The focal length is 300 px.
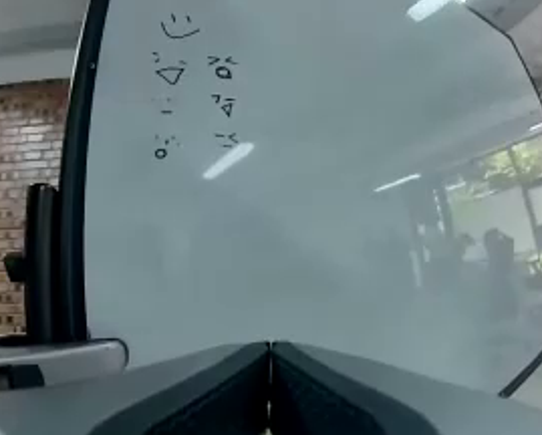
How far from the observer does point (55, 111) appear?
1.492 m

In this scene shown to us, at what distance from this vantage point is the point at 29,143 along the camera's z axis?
4.620 ft

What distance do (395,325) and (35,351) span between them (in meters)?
0.278

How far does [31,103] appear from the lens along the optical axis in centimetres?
145.4

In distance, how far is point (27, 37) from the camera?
1515 millimetres

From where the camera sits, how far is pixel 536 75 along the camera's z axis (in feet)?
8.389

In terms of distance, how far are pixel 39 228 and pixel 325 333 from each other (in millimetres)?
218

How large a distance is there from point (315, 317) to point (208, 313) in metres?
0.086

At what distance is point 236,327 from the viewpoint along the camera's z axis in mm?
209

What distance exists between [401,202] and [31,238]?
318 millimetres

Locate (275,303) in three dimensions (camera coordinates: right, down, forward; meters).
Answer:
(0.003, 0.065, 0.226)

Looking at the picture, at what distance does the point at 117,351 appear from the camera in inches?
6.64

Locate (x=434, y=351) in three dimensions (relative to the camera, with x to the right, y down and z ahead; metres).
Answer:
(0.171, 0.144, 0.286)

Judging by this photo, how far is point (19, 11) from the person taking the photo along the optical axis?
4.321 ft

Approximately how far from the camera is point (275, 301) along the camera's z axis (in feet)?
0.742

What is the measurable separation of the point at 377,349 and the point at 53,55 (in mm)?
2268

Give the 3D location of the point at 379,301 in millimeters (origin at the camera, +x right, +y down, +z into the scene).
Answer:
(98, 77, 263)
